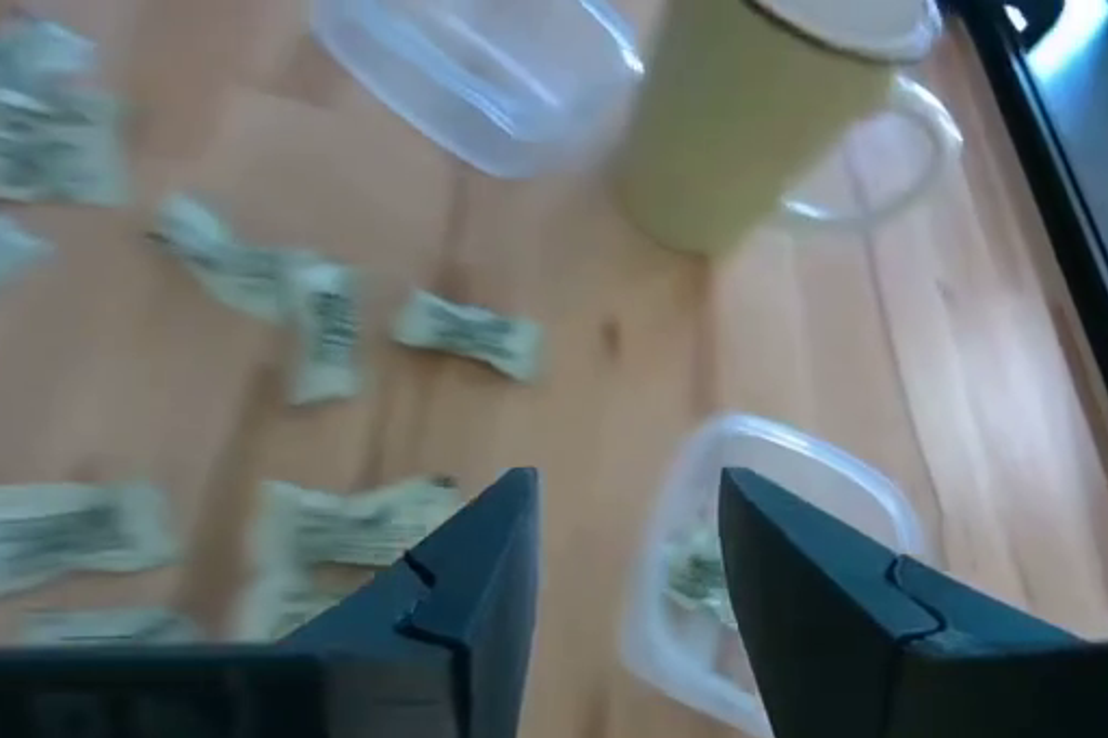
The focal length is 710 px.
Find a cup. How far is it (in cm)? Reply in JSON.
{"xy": [771, 72], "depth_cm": 23.8}
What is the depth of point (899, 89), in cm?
25.2
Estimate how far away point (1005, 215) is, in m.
0.418
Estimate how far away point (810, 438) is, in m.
0.292
